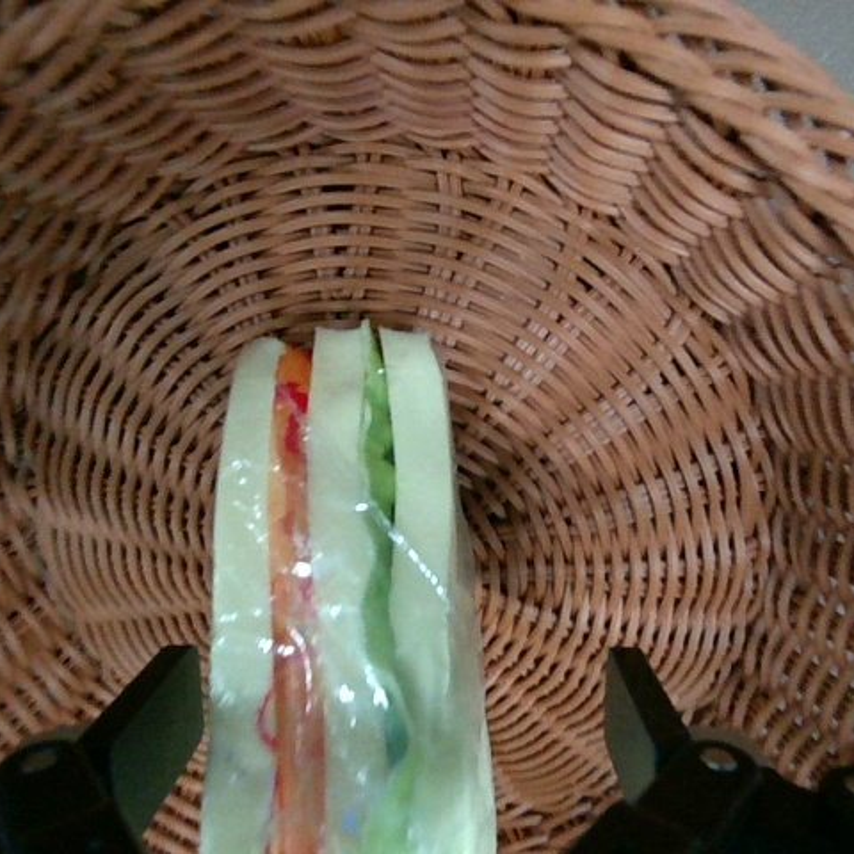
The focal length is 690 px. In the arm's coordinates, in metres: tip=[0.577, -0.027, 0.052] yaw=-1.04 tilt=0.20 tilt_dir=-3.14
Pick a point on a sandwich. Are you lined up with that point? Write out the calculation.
Sandwich: pixel (340, 586)
Where the gripper would land: (409, 657)
Error right in the image ≈ -0.010 m
Error up in the image ≈ 0.031 m
Image right, in the arm's axes = (cos(yaw), sin(yaw)) = (cos(-1.04), sin(-1.04)) = (0.506, -0.862)
Image up, in the arm's axes = (-sin(yaw), cos(yaw)) = (0.862, 0.506)
Move = error right · image right + error up · image up = -0.010 · (0.506, -0.862) + 0.031 · (0.862, 0.506) = (0.022, 0.024) m
Target = tip + move = (0.577, -0.027) + (0.022, 0.024) = (0.599, -0.003) m
Distance to move = √(0.022² + 0.024²) = 0.033 m
Lined up (within 0.02 m)? 0.033 ≥ 0.02, so no
